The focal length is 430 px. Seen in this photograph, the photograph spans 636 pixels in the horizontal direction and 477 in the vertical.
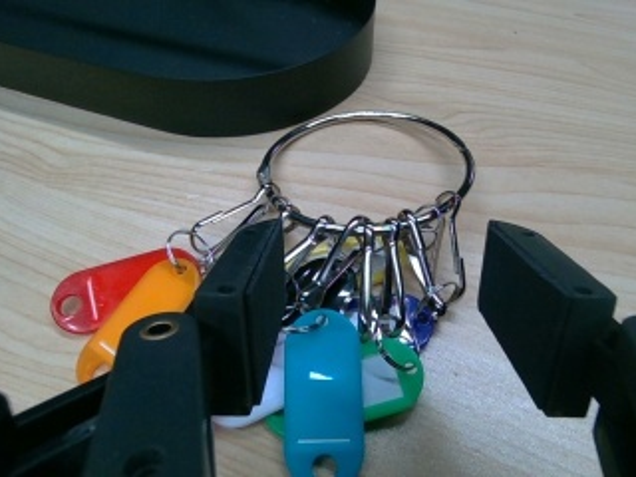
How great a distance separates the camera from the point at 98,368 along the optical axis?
0.449ft

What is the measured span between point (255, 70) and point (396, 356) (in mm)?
174

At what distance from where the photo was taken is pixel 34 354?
0.466ft

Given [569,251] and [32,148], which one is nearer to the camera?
[569,251]

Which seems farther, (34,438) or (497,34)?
(497,34)

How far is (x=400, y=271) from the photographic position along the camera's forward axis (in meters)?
0.135

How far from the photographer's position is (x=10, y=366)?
0.140 meters

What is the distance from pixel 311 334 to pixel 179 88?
122 millimetres

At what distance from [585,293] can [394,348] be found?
67 millimetres

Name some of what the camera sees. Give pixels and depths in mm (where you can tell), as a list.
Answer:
- teal tag [324, 388]: 117 mm
- ring [366, 116]

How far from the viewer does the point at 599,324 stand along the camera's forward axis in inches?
2.65

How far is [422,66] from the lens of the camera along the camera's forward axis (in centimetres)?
23.5

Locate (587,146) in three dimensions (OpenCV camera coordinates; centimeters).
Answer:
(12.5, -4.3, 19.2)

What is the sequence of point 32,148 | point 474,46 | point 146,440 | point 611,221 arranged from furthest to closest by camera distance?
point 474,46
point 32,148
point 611,221
point 146,440

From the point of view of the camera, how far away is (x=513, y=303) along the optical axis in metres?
0.082

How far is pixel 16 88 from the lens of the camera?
230 mm

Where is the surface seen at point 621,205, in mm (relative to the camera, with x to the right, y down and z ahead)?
(125, -14, 169)

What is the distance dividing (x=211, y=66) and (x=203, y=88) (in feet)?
0.206
